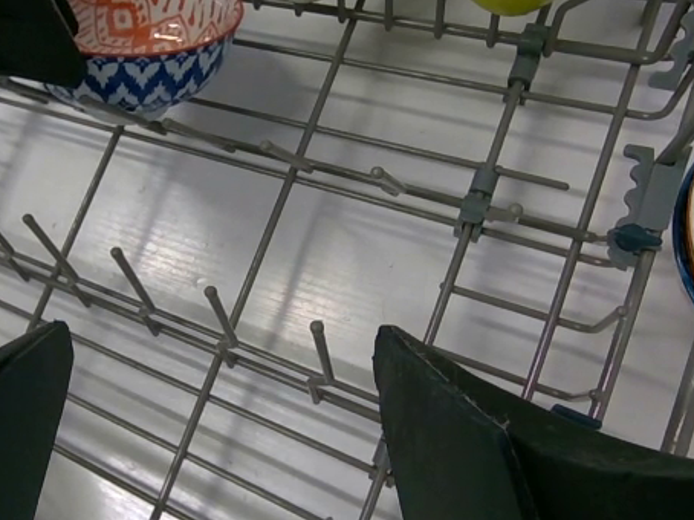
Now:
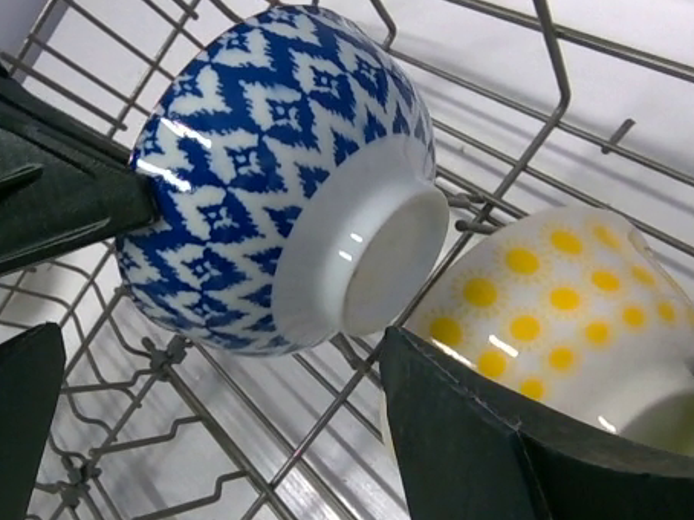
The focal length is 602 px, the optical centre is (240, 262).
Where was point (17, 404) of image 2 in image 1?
on the gripper
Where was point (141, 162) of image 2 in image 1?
moved
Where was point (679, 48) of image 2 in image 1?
out of view
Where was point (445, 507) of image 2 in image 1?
on the gripper
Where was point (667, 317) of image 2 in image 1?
out of view
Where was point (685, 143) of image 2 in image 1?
out of view
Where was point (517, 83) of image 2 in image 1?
out of view
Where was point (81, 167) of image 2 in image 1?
moved
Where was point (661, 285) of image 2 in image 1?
out of view
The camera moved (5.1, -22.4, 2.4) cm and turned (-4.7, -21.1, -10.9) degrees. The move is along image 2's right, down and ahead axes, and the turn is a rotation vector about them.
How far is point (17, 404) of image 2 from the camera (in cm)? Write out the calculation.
Match in image 1: it moves with the camera, so can't triangulate
Estimated depth ≈ 11.9 cm
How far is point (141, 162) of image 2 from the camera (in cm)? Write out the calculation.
Match in image 1: it moved, so can't triangulate
Estimated depth ≈ 15.5 cm
